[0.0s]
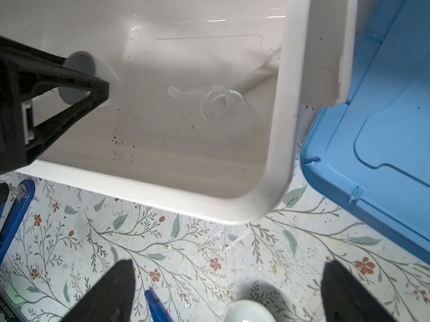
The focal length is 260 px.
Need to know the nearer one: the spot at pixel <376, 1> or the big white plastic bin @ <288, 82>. big white plastic bin @ <288, 82>
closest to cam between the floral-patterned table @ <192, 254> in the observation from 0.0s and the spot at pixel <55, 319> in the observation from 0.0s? floral-patterned table @ <192, 254> in the observation from 0.0s
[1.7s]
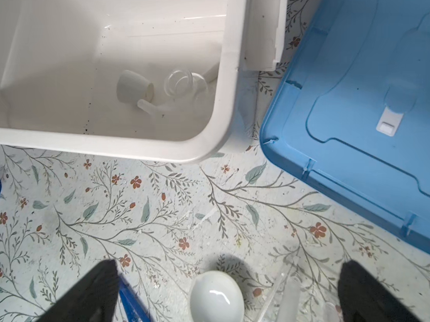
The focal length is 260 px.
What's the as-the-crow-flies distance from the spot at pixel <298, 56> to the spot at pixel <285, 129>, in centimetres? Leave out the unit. 8.6
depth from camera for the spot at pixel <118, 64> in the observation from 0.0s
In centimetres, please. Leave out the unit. 40.4
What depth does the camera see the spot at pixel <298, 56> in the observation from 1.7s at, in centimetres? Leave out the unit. 30.1
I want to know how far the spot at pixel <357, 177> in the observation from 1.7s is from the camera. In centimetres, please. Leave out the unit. 27.4
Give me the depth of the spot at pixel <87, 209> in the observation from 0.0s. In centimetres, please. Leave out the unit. 42.3
